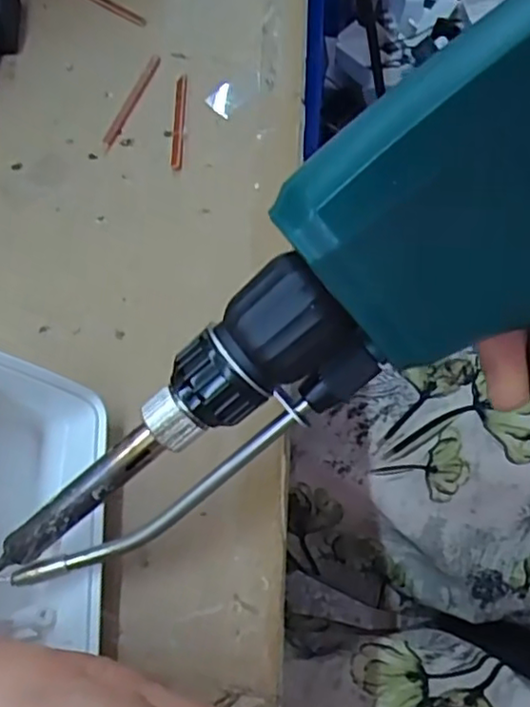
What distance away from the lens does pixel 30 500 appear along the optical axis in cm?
17.5

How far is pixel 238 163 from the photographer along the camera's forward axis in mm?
232

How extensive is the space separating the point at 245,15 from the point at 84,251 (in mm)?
125

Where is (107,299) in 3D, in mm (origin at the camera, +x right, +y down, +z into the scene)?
(-49, -17, 208)

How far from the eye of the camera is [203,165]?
0.23 m

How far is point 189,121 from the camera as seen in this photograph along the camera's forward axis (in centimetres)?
24.0

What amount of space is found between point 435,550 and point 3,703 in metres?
0.32

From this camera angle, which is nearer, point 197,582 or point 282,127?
point 197,582

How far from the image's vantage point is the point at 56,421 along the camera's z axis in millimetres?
181

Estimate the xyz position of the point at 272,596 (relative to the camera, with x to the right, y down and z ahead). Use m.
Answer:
(0.002, 0.062, 0.165)

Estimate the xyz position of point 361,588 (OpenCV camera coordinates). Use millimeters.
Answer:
(62, 151, 413)

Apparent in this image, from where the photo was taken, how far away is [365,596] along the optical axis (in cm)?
41.4

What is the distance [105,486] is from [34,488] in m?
0.05

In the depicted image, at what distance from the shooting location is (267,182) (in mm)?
227

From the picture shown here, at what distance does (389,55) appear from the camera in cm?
91.0

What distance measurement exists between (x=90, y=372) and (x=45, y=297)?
3.2 centimetres

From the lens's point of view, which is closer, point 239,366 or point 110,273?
point 239,366

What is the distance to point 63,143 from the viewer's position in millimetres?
239

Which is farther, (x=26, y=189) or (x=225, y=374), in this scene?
(x=26, y=189)

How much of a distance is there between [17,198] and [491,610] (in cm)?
31.2

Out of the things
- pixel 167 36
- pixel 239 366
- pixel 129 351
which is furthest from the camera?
pixel 167 36

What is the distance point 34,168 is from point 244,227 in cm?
7.8

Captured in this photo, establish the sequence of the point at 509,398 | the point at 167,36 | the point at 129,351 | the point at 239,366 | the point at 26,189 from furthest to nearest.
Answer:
1. the point at 167,36
2. the point at 26,189
3. the point at 129,351
4. the point at 509,398
5. the point at 239,366
